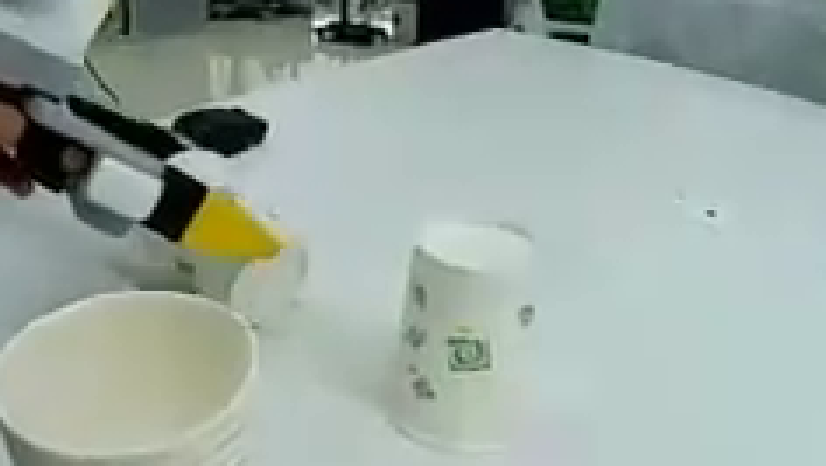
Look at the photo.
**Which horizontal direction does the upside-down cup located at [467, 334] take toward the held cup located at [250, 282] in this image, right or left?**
left

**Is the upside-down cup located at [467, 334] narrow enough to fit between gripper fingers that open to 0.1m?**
yes

